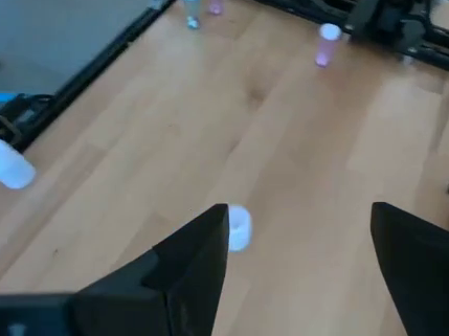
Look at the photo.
Along the gripper's pointing direction, the white bottle seen at x=239, y=227 lies ahead of the fingertips by 7 inches.
To be in line with the white bottle seen at x=239, y=227, the fingertips should slide 2 inches to the left.
